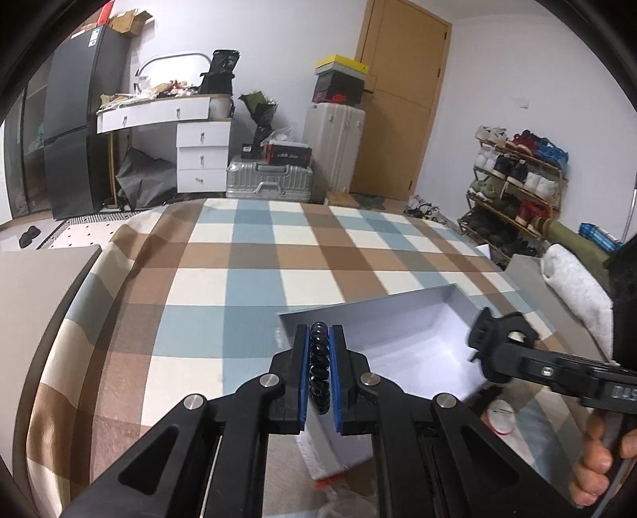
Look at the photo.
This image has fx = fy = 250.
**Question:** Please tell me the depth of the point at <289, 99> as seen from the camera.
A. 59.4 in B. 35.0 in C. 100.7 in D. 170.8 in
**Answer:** A

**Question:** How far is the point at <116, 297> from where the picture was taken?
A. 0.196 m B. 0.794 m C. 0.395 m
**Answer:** A

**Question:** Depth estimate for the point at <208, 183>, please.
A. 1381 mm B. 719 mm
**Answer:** A

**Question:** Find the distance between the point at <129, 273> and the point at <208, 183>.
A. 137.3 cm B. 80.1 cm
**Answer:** A

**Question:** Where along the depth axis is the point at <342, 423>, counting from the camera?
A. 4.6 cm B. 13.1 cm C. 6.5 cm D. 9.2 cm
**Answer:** C

